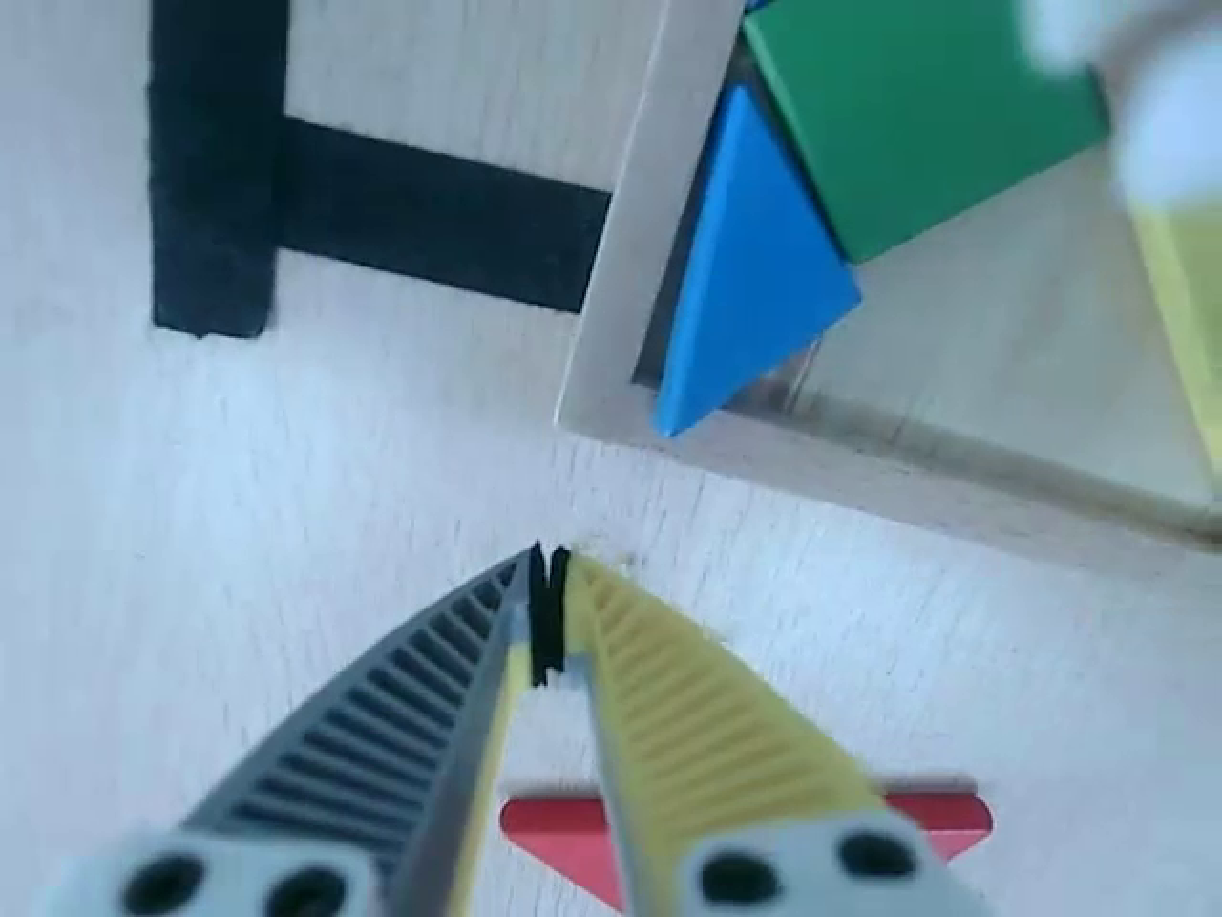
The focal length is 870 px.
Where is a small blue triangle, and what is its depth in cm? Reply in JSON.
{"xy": [770, 285], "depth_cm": 12.0}
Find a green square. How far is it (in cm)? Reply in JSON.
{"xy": [913, 104], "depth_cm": 11.2}
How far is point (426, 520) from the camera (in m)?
0.148
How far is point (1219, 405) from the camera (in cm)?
12.8
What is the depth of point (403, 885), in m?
0.072
